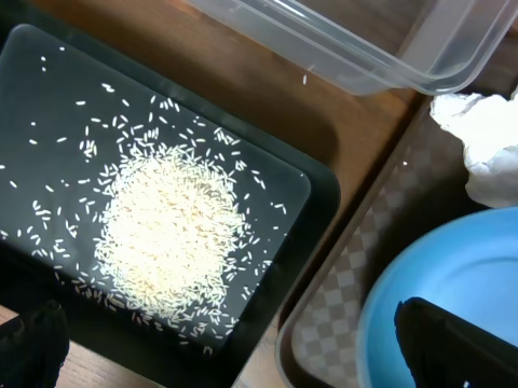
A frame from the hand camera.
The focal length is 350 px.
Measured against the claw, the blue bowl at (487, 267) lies right.
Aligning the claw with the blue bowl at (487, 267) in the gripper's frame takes 193 millimeters to the right and 91 millimeters down.
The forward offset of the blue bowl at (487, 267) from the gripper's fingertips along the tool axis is 139 millimeters.
